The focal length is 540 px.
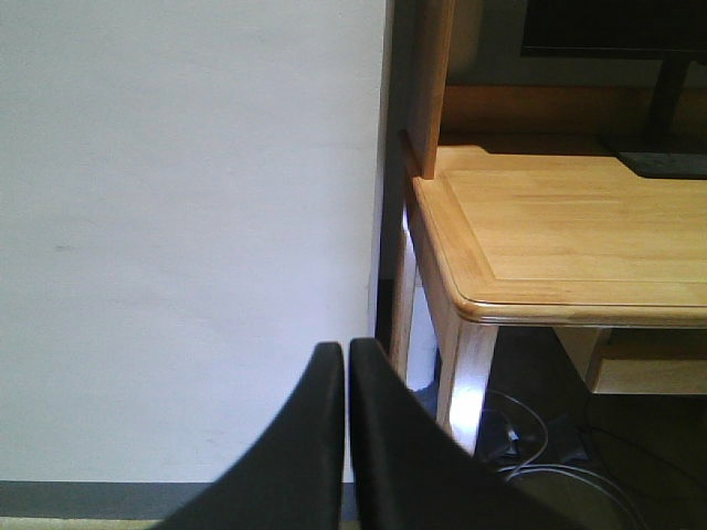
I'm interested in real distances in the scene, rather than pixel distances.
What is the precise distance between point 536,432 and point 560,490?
0.147m

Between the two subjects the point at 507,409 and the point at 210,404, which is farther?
the point at 507,409

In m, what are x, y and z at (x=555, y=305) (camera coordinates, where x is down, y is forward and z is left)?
(0.057, 0.496, -0.193)

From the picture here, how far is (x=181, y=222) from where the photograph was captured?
0.774 meters

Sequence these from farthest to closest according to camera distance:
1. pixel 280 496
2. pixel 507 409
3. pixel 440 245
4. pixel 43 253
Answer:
pixel 507 409 → pixel 43 253 → pixel 440 245 → pixel 280 496

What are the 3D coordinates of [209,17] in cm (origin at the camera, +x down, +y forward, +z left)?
(-26.5, 64.8, 15.4)

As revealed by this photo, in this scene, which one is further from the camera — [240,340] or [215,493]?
[240,340]

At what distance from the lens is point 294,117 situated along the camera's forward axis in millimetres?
705

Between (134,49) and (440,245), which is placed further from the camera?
(134,49)

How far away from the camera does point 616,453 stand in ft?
4.104

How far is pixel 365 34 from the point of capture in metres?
0.657

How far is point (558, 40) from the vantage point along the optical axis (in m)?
0.733

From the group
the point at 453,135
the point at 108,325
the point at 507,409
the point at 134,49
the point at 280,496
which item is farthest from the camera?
the point at 507,409

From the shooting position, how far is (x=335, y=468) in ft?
0.238

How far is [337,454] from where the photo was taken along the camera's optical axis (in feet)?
0.252

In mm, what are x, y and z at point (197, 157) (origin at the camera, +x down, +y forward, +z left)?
(-113, 729, 190)

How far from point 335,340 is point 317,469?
0.814 meters

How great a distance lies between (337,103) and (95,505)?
0.879m

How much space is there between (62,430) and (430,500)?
1.063 m

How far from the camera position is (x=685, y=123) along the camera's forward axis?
93.2 centimetres

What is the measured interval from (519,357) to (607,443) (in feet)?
0.953

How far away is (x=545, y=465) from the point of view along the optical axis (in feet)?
3.980

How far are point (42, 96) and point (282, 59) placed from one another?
0.997 ft
